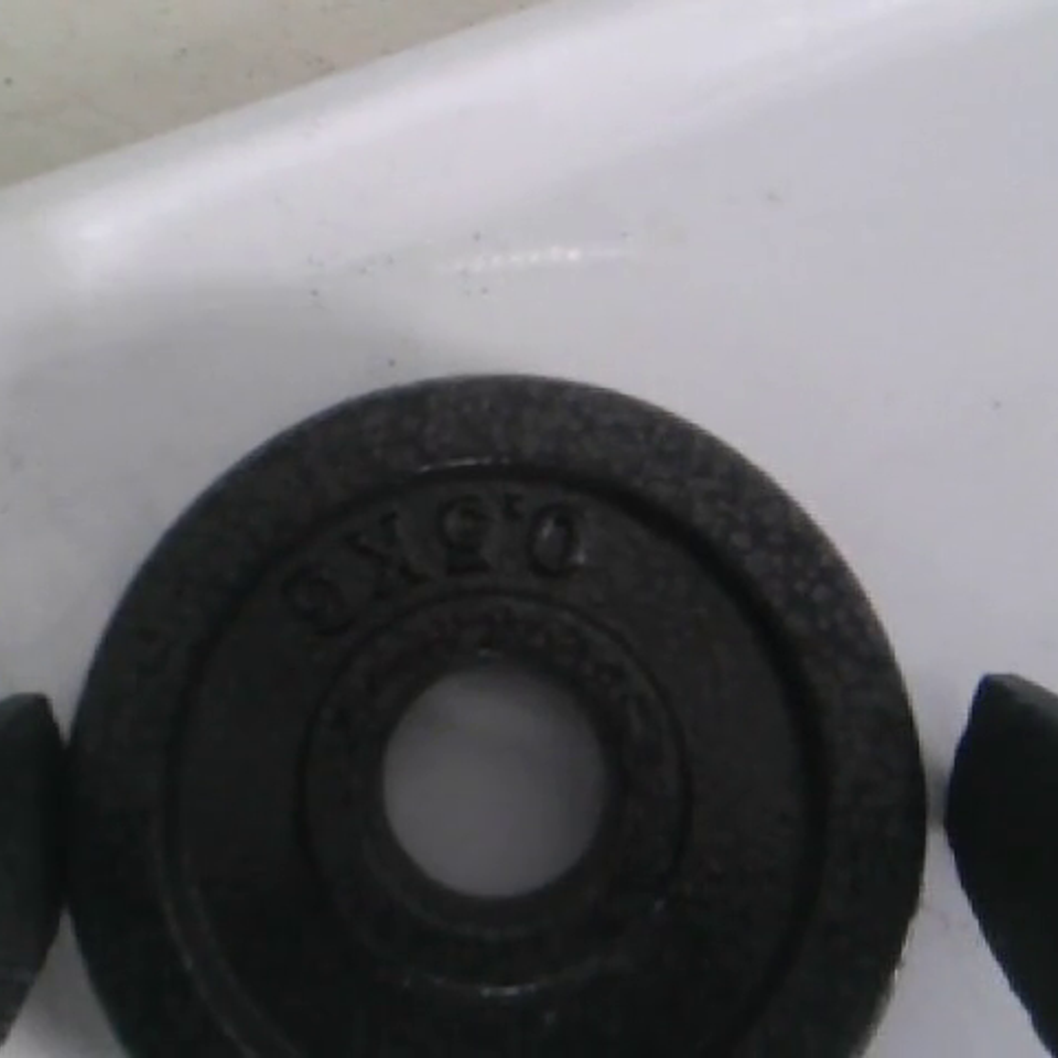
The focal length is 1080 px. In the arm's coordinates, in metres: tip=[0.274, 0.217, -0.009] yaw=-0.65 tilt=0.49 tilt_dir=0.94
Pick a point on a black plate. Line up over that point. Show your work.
Black plate: pixel (494, 772)
Where the gripper would land: (523, 786)
Error right in the picture ≈ -0.003 m
Error up in the picture ≈ 0.001 m
Picture right, in the arm's axes = (cos(yaw), sin(yaw)) = (cos(-0.65), sin(-0.65)) = (0.796, -0.605)
Picture up, in the arm's axes = (-sin(yaw), cos(yaw)) = (0.605, 0.796)
Move = error right × picture right + error up × picture up = -0.003 × (0.796, -0.605) + 0.001 × (0.605, 0.796) = (-0.002, 0.003) m
New position = tip + move = (0.274, 0.217) + (-0.002, 0.003) = (0.272, 0.220) m
Length of the move = √((-0.002)² + 0.003²) = 0.004 m
Lined up to begin with (within 0.02 m)? 0.004 < 0.02, so yes
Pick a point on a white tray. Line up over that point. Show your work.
White tray: pixel (801, 289)
Where the gripper would land: (523, 786)
Error right in the picture ≈ 0.032 m
Error up in the picture ≈ 0.058 m
Picture right, in the arm's axes = (cos(yaw), sin(yaw)) = (cos(-0.65), sin(-0.65)) = (0.796, -0.605)
Picture up, in the arm's axes = (-sin(yaw), cos(yaw)) = (0.605, 0.796)
Move = error right × picture right + error up × picture up = 0.032 × (0.796, -0.605) + 0.058 × (0.605, 0.796) = (0.061, 0.027) m
New position = tip + move = (0.274, 0.217) + (0.061, 0.027) = (0.335, 0.244) m
Length of the move = √(0.061² + 0.027²) = 0.067 m
Lined up to begin with (within 0.02 m)? 0.067 ≥ 0.02, so no
